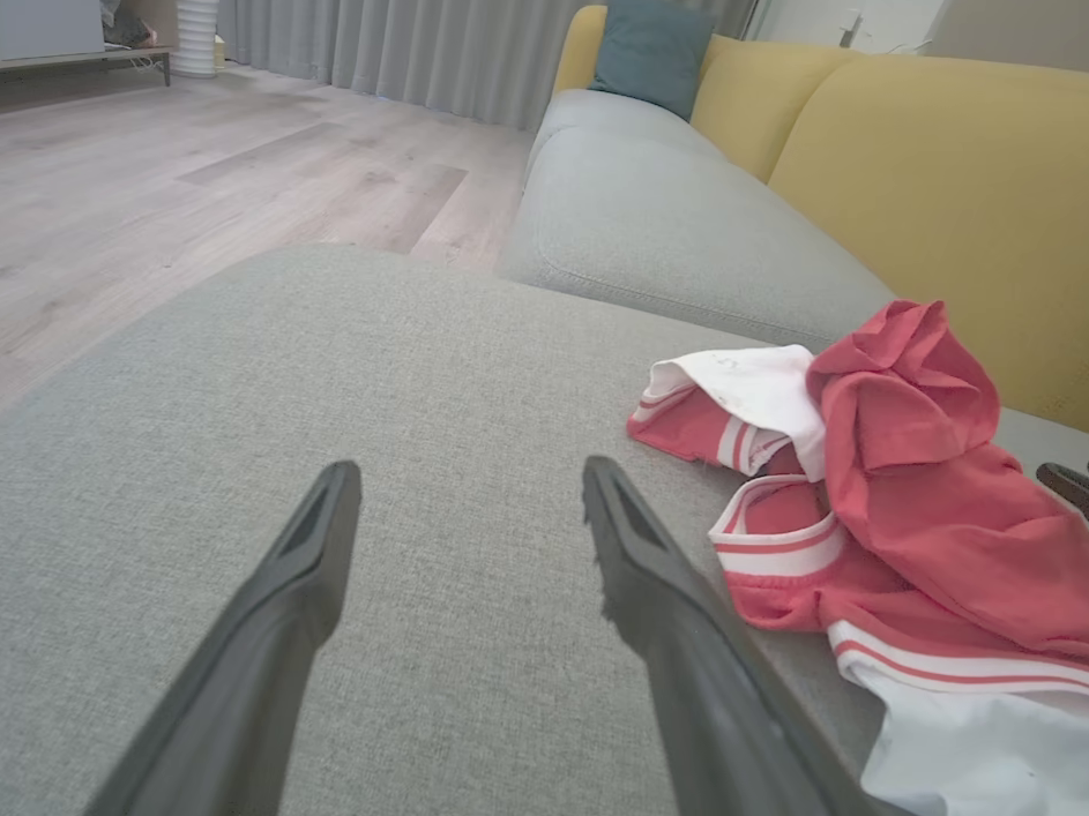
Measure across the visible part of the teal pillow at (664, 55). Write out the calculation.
Physical span ≈ 42.2 cm
Edge pixels: (603, 39), (700, 65)
Span in pixels = √((700 − 603)² + (65 − 39)²) = 100 px
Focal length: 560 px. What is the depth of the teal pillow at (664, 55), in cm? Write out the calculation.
Distance = focal length × physical span / span in pixels = 560 × 42.2 / 100 = 236.3 cm
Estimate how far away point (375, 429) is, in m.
0.28
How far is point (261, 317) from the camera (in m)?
0.36
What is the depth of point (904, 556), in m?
0.22
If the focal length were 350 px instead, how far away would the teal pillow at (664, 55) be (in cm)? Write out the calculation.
Distance = focal length × physical span / span in pixels = 350 × 42.2 / 100 = 147.7 cm
